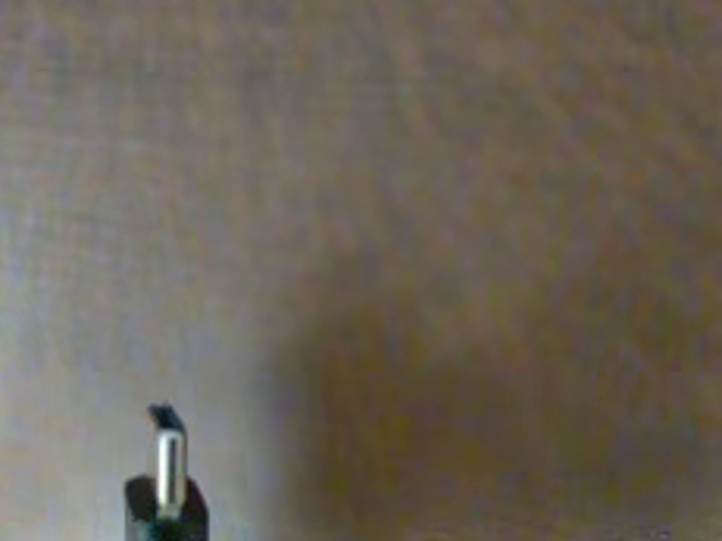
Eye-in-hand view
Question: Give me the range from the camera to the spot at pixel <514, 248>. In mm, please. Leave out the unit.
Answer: 80

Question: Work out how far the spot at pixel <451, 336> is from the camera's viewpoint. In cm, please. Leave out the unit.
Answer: 8.4

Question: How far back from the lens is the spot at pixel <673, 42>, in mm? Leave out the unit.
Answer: 71

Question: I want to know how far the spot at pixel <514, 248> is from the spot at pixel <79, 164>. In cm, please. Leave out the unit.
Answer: 4.0

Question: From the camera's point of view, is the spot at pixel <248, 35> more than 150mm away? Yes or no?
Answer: no

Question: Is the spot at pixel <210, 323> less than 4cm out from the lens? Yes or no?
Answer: no

